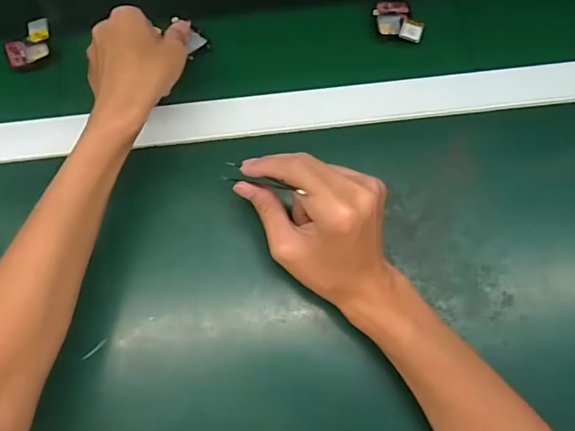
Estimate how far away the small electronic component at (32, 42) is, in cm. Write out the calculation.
Edge pixels: (28, 22), (28, 67)
Physical size: about 4.5 cm
Apparent size = 67 - 22 = 45 px
Focal length: about 490 px
Distance = focal length * physical size / apparent size = 490 * 4.5 / 45 = 49.0 cm
